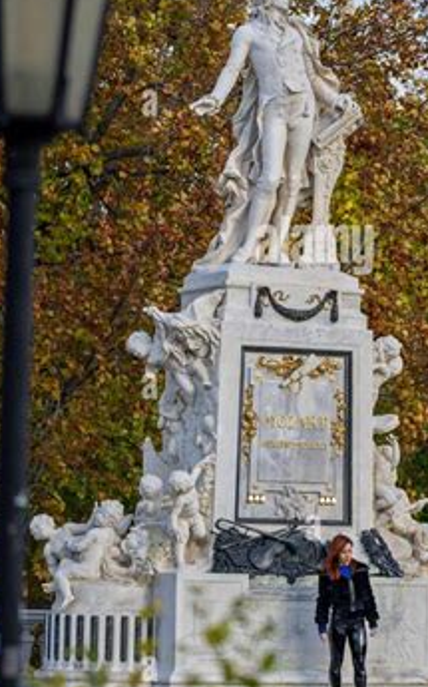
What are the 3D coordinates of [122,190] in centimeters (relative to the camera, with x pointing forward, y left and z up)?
(3045, 111, 187)

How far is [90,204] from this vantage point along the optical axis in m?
30.0

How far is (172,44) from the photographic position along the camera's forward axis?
3064cm

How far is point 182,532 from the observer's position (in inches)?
846

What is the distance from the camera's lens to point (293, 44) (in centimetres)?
2302

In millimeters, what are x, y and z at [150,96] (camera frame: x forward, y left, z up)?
(29411, 750, 2906)

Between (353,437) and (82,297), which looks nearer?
(353,437)

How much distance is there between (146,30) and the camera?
29.4 metres

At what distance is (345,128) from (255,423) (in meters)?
2.95

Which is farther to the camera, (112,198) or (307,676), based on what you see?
(112,198)

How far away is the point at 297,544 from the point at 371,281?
8.64 metres

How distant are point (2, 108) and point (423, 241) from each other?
76.9ft

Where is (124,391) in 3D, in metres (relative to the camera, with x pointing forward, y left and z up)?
(29.35, 1.05, -0.56)

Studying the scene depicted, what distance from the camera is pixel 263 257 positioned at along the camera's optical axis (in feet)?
75.0

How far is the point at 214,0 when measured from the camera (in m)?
30.2

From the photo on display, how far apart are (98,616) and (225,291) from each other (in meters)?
3.11

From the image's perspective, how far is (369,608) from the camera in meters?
19.8

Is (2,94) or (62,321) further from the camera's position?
(62,321)

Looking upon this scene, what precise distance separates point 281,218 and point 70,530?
136 inches

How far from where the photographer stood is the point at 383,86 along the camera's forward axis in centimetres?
3059

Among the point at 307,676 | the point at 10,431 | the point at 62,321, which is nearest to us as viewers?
the point at 10,431

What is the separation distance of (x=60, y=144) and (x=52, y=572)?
7.72 metres

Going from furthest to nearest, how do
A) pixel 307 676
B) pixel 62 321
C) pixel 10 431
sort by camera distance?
pixel 62 321 > pixel 307 676 > pixel 10 431
